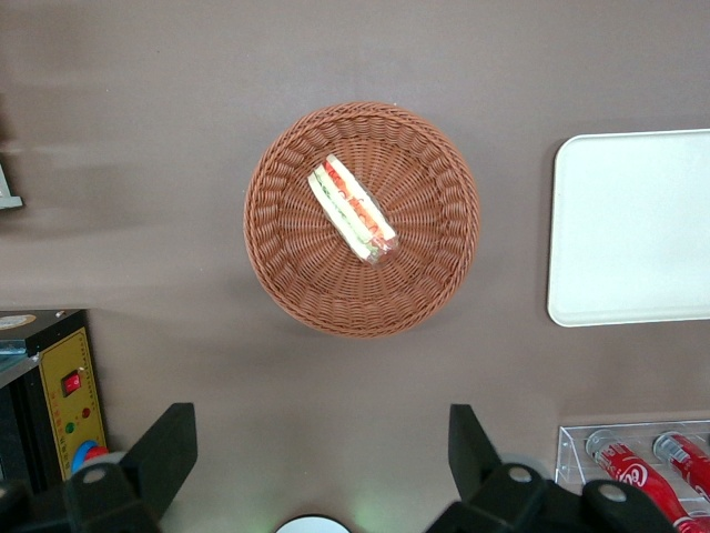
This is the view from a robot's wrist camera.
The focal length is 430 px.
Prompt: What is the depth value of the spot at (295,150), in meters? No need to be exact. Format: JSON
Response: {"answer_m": 0.53}

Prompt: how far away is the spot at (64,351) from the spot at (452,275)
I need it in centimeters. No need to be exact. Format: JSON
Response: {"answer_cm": 52}

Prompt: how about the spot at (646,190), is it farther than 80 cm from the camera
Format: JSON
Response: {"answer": false}

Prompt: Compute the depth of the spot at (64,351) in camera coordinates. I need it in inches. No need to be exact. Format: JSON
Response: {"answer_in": 22}

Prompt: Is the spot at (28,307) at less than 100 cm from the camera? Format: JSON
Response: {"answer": true}

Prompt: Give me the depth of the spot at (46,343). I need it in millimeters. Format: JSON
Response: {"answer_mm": 529}

